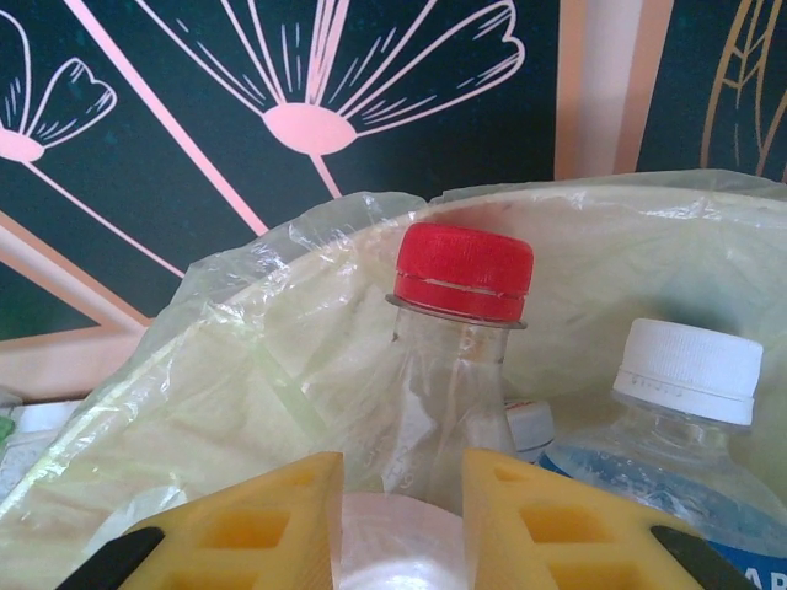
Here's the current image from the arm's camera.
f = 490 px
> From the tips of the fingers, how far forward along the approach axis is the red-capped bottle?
Looking down the gripper's axis, the fingertips are behind the red-capped bottle by 0.029 m.
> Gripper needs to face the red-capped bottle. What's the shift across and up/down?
You point straight at the red-capped bottle after moving 0.016 m right and 0.020 m up.
